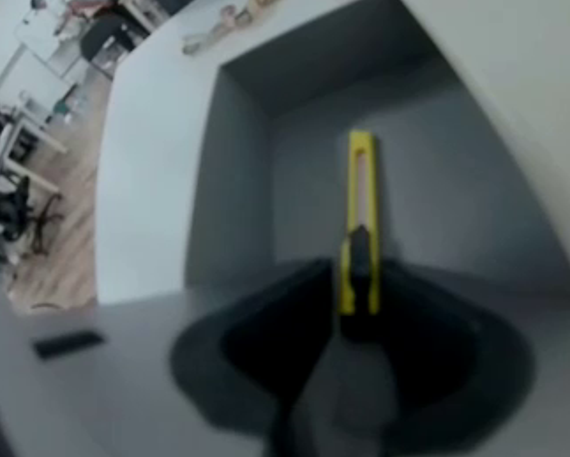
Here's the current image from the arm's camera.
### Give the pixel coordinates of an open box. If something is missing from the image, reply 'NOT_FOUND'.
(240,164)

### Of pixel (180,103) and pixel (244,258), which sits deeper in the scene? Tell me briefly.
Pixel (180,103), by depth.

